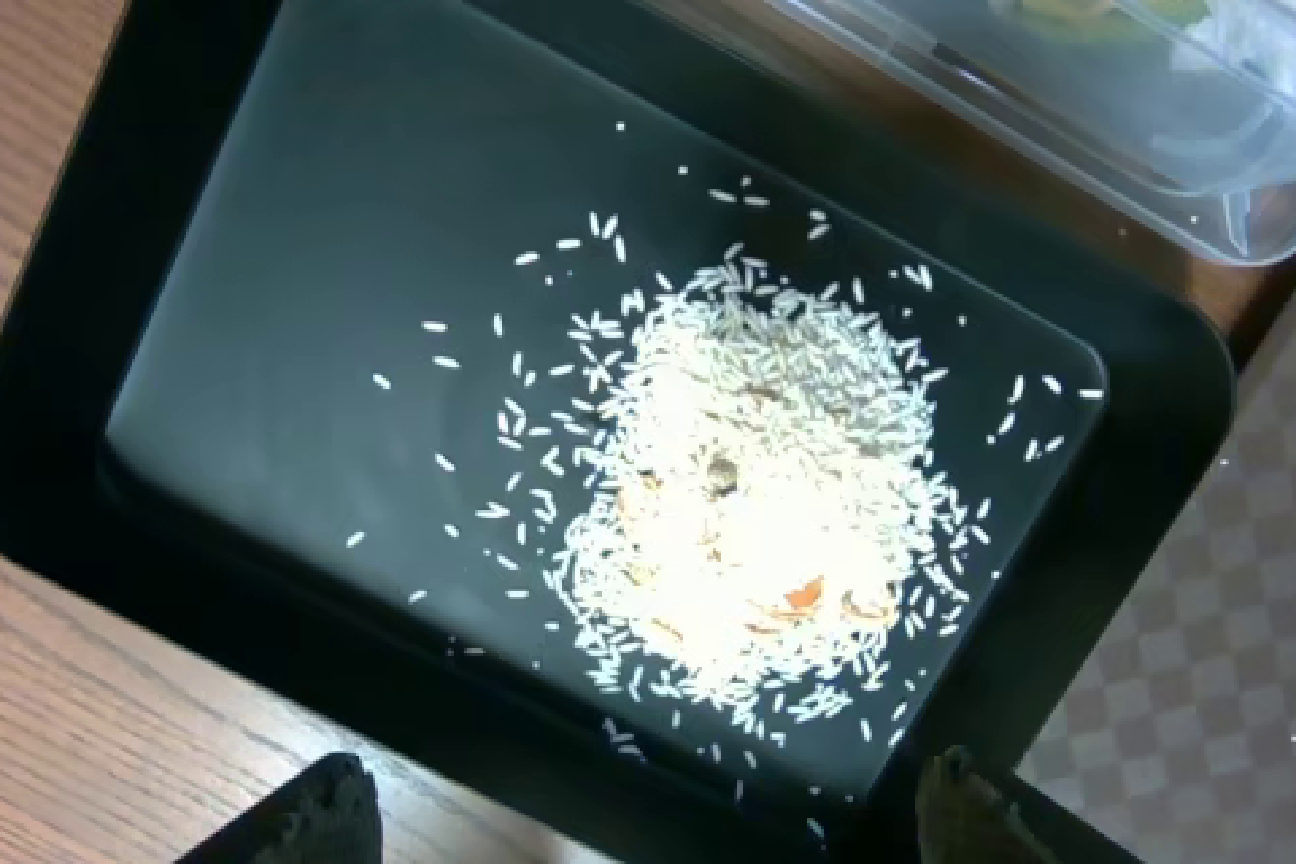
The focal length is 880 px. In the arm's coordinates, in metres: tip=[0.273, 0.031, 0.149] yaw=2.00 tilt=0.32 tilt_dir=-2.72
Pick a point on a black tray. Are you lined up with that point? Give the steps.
Black tray: at (301, 206)
Going straight down, the gripper lands at: (636, 531)
Gap right in the picture ≈ -0.093 m
Gap up in the picture ≈ 0.089 m
Picture right, in the arm's axes = (cos(yaw), sin(yaw)) = (cos(2.00), sin(2.00)) = (-0.416, 0.909)
Picture up, in the arm's axes = (-sin(yaw), cos(yaw)) = (-0.909, -0.416)
Move = gap right × picture right + gap up × picture up = -0.093 × (-0.416, 0.909) + 0.089 × (-0.909, -0.416) = (-0.042, -0.122) m
Goal = tip + move = (0.273, 0.031) + (-0.042, -0.122) = (0.231, -0.091) m
Distance to move = √((-0.042)² + (-0.122)²) = 0.129 m
Lined up (within 0.02 m)? 0.129 ≥ 0.02, so no
